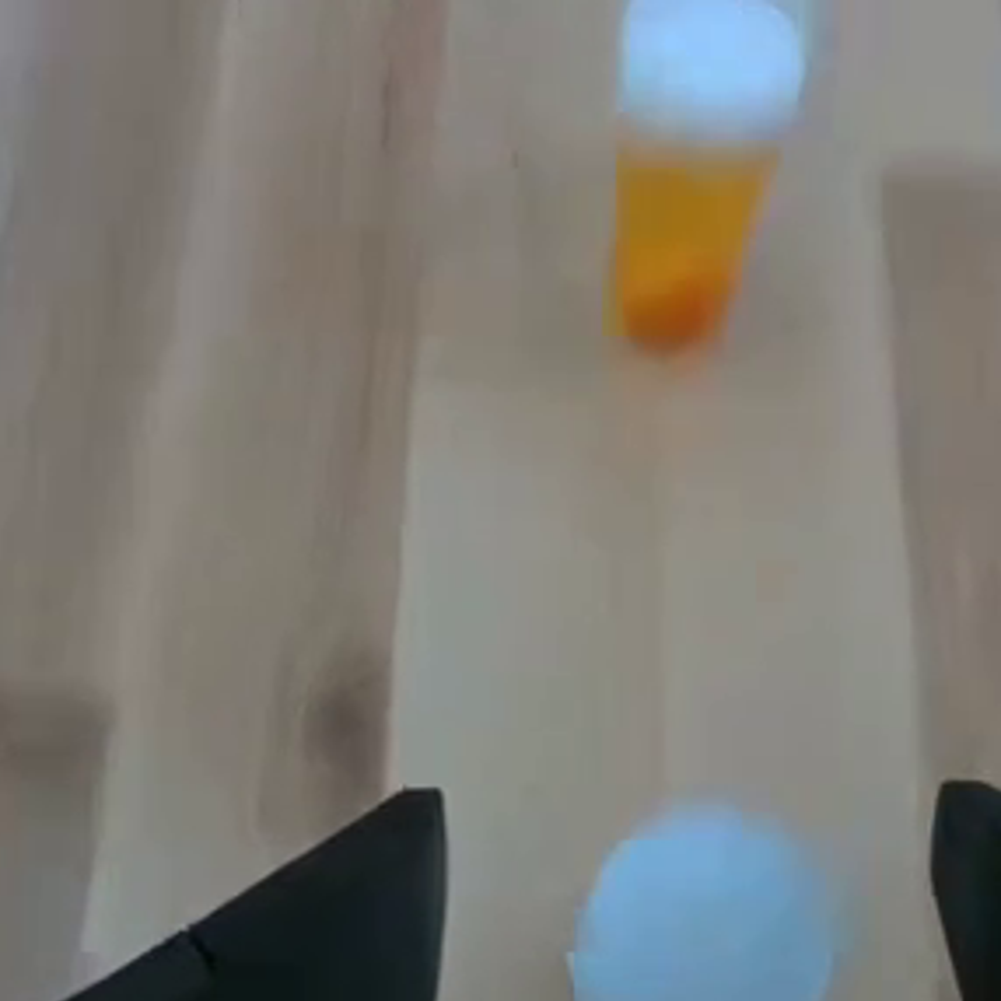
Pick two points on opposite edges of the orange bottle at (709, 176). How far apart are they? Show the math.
Real size ≈ 2.2 cm
Edge pixels: (619, 172), (766, 179)
Size in the image = sqrt((766 - 619)^2 + (179 - 172)^2) = 147 px
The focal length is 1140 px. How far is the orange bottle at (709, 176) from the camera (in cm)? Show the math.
Depth = focal length * real size / size in the image = 1140 * 2.2 / 147 = 17.1 cm
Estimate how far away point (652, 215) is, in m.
0.177
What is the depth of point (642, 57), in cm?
15.3
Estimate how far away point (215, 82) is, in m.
0.224
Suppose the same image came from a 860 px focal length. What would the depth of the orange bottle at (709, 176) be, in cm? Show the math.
Depth = focal length * real size / size in the image = 860 * 2.2 / 147 = 12.9 cm
